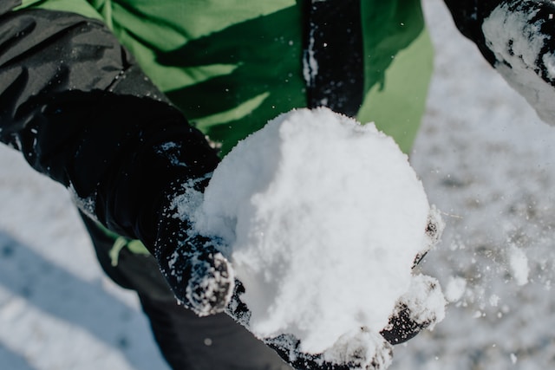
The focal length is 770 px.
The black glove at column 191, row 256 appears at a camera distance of 0.492 m.
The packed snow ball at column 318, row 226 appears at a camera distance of 0.493 m.
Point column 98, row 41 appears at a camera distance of 0.601 m.
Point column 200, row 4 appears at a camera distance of 0.624 m.
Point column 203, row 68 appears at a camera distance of 0.664 m.
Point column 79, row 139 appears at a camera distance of 0.580 m.
